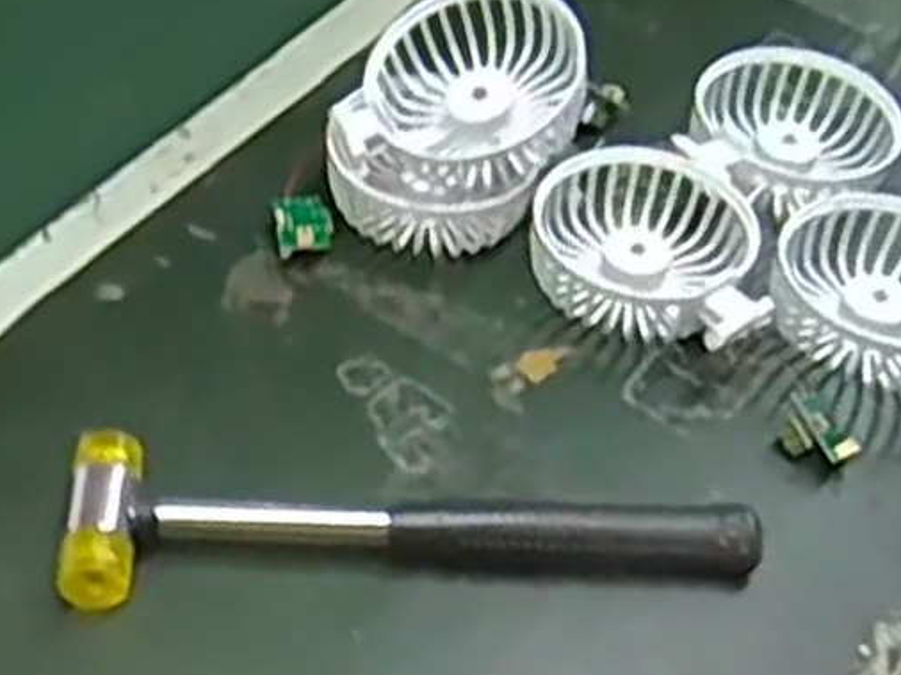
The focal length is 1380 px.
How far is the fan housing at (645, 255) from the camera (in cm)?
57.3
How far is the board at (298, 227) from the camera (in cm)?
57.7
